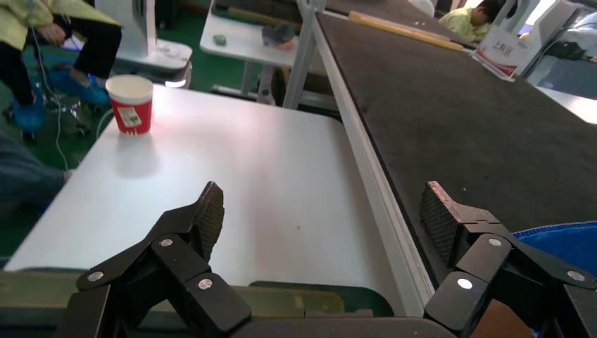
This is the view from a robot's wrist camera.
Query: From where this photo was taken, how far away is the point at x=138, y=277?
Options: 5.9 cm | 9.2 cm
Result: 9.2 cm
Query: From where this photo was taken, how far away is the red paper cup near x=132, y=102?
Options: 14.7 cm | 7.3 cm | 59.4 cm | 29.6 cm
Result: 59.4 cm
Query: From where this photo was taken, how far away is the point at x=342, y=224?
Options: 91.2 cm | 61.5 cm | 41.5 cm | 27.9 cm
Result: 61.5 cm
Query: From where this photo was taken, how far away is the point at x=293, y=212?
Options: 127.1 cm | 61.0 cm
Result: 61.0 cm
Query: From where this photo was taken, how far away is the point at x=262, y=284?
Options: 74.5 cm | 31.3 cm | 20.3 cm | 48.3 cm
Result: 48.3 cm
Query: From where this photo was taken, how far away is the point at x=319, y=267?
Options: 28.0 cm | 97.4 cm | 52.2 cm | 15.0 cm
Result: 52.2 cm
